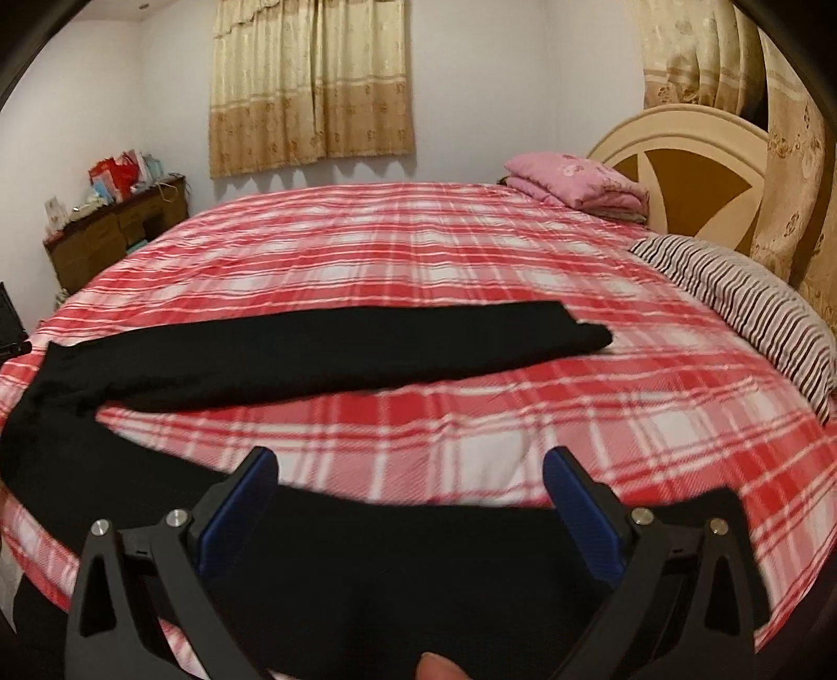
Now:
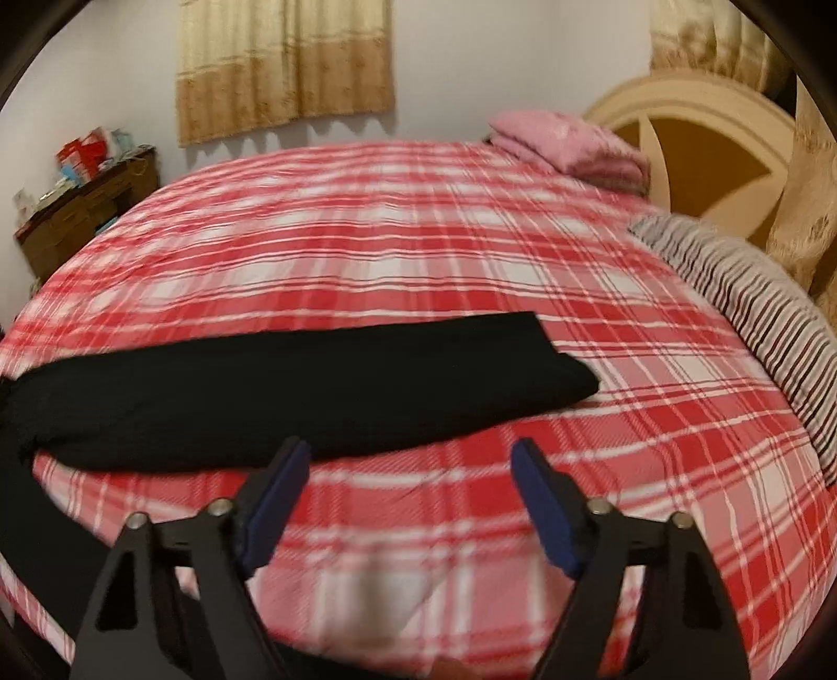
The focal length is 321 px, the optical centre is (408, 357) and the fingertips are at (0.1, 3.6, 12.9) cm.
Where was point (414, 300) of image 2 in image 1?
[471, 293]
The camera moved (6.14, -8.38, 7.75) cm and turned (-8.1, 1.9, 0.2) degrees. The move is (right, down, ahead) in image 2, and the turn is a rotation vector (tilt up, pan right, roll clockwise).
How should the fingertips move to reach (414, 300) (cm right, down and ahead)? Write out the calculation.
Same point in image 1: (471, 293)
Lens distortion: small
Without the rotation = (471, 293) rotated by (8.1, -1.9, -0.2) degrees = (462, 244)
Shift in y = 244 − 300 = -56 px
Pixels from centre = 244 − 357 = -113 px
Depth = (focal length × move down − pixels from centre × move ahead) ÷ shift = (321 × (-8.38) − (-113) × 7.75) ÷ (-56) = (-2689.98 − (-875.75)) ÷ (-56) = -1814.23 ÷ (-56) = 32.4 cm
Right of the camera = (x − centre x) × depth ÷ focal length = (414 − 408) × 32.4 ÷ 321 = 0.6 cm
Down from the camera = (y − centre y) × depth ÷ focal length = (300 − 357) × 32.4 ÷ 321 = -5.8 cm
Offset = (right, down, depth) − fingertips = (0.6, -5.8, 32.4) − (0.1, 3.6, 12.9) = (0.5, -9.4, 19.5) cm
Would closing now pinch that exact spot? no
